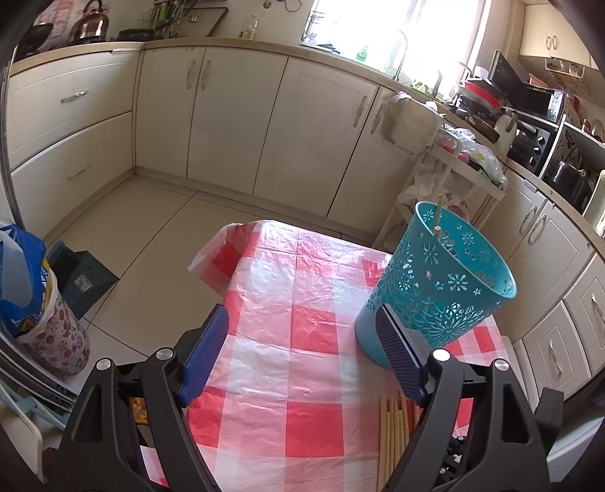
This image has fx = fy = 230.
- direct distance the teal basket seen at (x=435, y=288)–the surface at (x=410, y=260): 34 mm
